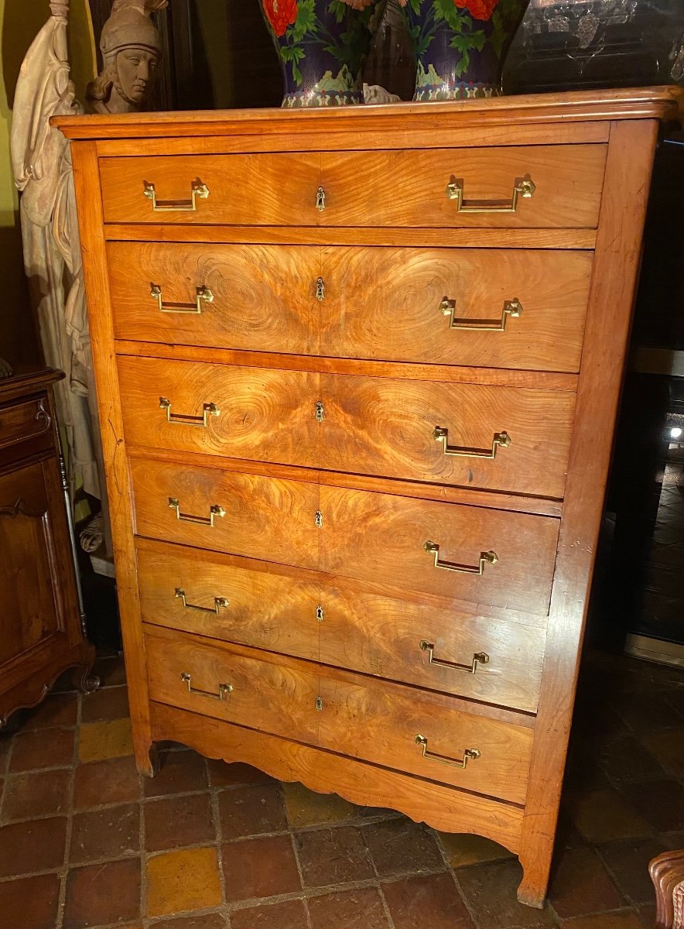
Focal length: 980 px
the brass hardware at (490, 204) maximum length:
0.12 metres
camera depth of the brass hardware at (490, 204):
1.46 metres
the drawer front at (343, 628) major axis length:
0.73 metres
the figured wood grain drawer at (355, 301) size along longest axis:
0.76 metres
d(the drawer front at (343, 628), the brass hardware at (490, 204)):
0.78 metres
